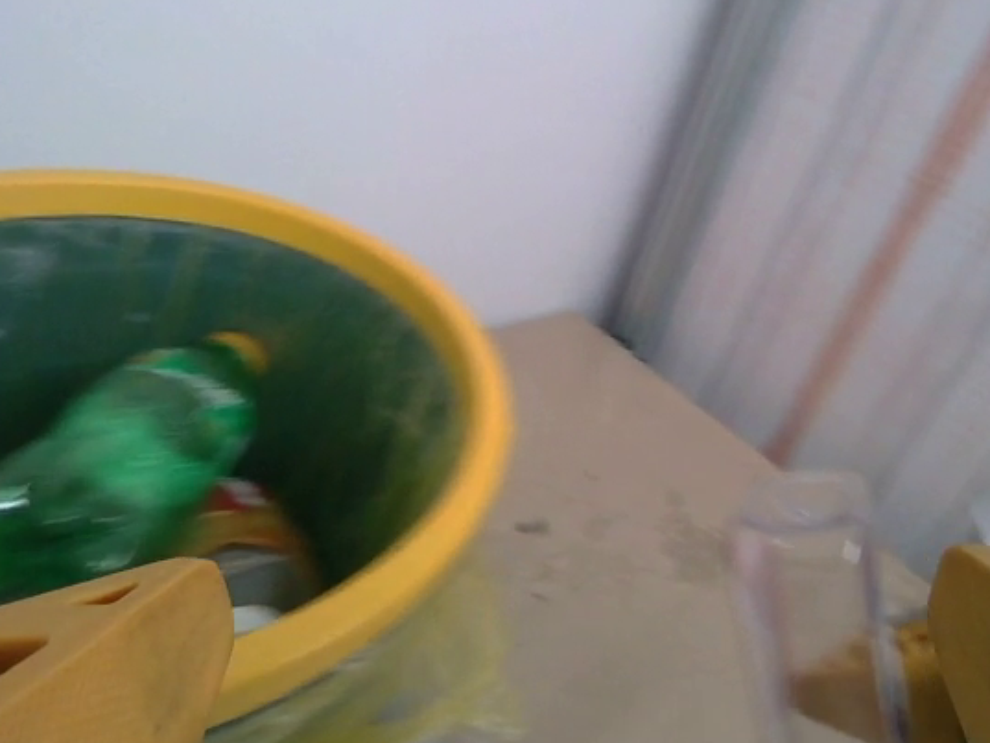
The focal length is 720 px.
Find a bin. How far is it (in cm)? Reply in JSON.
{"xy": [378, 448], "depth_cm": 34.6}
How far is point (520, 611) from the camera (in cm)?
56.2
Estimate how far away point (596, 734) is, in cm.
49.4
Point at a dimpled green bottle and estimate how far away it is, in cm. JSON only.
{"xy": [91, 500], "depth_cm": 24.5}
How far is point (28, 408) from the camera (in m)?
0.344
